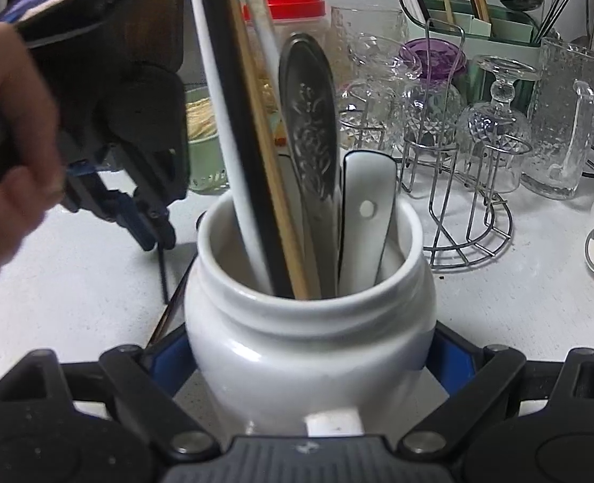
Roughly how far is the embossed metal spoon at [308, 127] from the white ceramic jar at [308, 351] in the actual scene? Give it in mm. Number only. 53
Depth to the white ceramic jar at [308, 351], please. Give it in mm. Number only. 87
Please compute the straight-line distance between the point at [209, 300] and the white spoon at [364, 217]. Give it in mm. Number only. 49
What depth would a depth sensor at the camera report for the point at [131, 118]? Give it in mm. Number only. 183
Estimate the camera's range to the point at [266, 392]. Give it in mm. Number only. 90
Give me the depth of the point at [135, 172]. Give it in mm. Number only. 212
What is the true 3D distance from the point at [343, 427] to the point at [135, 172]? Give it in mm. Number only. 182
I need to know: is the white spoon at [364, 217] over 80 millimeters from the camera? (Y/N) Y.
